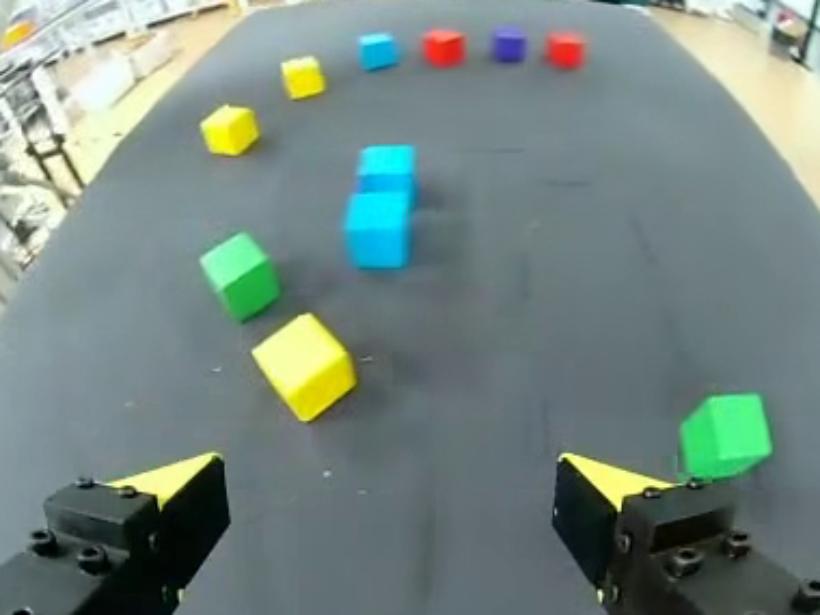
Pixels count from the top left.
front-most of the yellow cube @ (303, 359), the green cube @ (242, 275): the yellow cube
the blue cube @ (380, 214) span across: 3.3 cm
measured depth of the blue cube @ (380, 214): 23.9 cm
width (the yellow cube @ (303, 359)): 3.2 cm
